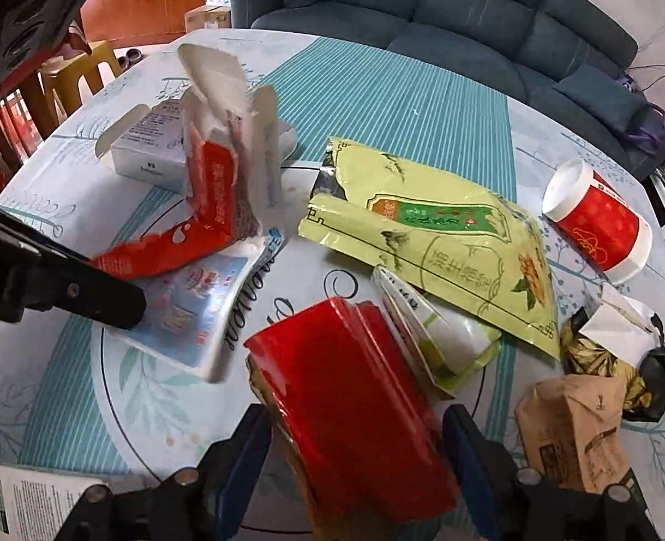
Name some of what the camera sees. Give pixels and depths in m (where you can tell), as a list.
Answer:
- brown bag (579,433): 0.095 m
- blue packet (197,296): 0.152 m
- red box (350,405): 0.098 m
- sofa (454,7)
- crumpled dark wrapper (617,351): 0.119 m
- yellow-green bag (437,242): 0.141 m

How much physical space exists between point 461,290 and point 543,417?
73mm

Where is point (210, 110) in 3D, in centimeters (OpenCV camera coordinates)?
(-4.3, -5.8, 10.4)

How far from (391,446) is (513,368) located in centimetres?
9.5

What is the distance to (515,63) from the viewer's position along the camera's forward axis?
1.269 metres

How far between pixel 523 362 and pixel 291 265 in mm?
133

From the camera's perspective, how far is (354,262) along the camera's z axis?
171 mm

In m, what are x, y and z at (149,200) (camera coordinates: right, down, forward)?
(-0.112, -0.047, 0.182)

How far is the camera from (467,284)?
0.448ft

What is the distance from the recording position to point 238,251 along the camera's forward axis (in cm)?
16.7

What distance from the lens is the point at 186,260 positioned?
155 millimetres

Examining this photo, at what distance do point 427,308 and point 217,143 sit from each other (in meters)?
0.102

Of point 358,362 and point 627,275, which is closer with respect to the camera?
point 358,362

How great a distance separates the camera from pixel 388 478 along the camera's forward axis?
93 millimetres

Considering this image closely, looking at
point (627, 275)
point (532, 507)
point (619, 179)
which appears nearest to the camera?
point (532, 507)

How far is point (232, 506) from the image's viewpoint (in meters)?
0.065

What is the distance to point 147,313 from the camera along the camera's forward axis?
14.3cm
